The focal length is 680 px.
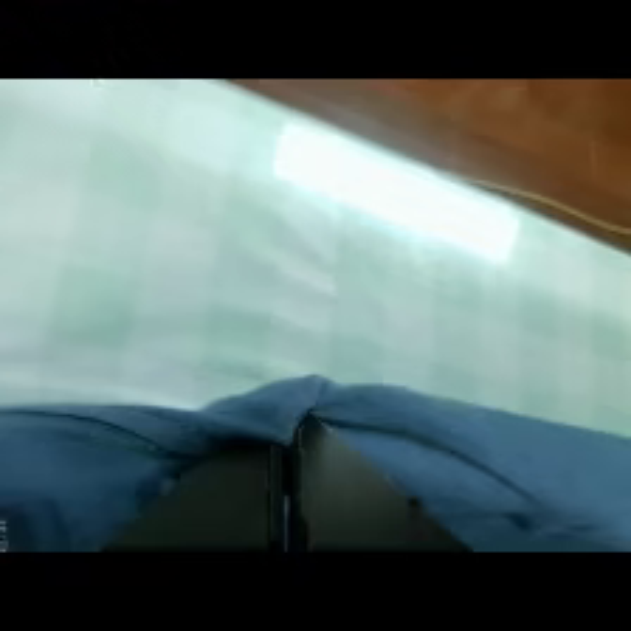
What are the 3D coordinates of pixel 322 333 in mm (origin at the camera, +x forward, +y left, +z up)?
(403, -17, -4)

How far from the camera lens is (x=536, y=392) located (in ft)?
1.575

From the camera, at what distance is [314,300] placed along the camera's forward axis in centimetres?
40.6

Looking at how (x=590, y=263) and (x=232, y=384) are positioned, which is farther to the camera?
(x=590, y=263)

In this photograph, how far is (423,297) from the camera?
17.72 inches

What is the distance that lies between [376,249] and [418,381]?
9.0 centimetres

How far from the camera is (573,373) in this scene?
0.504 meters

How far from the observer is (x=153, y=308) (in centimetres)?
35.6

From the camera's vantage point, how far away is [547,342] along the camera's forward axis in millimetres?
499

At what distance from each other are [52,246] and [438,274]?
251 mm

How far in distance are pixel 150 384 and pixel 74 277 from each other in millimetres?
66

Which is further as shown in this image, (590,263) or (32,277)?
(590,263)

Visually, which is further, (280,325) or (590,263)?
(590,263)

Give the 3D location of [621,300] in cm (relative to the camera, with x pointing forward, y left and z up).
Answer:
(55.4, -26.8, 2.2)

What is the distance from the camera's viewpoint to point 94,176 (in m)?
0.357

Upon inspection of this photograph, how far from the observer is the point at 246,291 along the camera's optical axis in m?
0.385

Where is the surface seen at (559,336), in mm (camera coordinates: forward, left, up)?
(507, -199, -8)

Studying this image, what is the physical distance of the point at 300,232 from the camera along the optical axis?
1.355 ft

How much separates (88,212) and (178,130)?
0.076 m

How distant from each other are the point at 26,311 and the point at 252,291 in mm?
122

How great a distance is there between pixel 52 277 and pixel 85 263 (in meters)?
0.019
